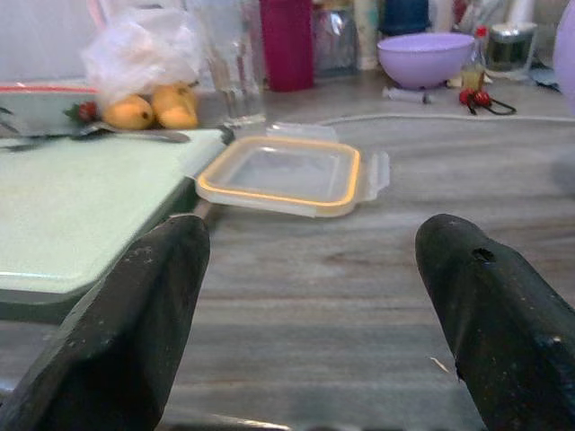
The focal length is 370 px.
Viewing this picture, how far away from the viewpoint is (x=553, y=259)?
21.8 centimetres

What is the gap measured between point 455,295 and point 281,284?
154 mm

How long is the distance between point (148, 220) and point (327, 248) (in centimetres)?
13.3

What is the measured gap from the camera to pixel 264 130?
46.7cm

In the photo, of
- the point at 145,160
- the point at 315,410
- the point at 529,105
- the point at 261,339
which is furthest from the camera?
the point at 529,105

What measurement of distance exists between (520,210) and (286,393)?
21.2 cm

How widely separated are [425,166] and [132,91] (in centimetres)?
35.6

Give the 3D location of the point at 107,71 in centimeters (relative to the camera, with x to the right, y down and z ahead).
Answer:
(-22.7, -18.1, 45.2)

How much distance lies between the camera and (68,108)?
17.71 inches

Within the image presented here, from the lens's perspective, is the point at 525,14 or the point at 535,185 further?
the point at 525,14

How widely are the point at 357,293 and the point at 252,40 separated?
0.360m

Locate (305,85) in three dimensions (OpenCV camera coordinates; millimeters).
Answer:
(25, -222, 617)

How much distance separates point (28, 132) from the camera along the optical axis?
45.3 centimetres

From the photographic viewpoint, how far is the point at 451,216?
0.309ft

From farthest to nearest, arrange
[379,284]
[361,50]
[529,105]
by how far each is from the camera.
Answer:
[361,50] → [529,105] → [379,284]

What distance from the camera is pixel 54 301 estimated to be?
0.684 feet

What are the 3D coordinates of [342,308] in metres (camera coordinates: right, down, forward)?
(0.029, 0.051, 0.204)

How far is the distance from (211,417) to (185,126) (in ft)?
1.240

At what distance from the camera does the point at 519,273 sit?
0.219 ft

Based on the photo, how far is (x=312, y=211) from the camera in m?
0.269

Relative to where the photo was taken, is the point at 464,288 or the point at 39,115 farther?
the point at 39,115

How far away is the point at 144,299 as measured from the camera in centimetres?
6.2

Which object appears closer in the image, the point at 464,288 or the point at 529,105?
the point at 464,288
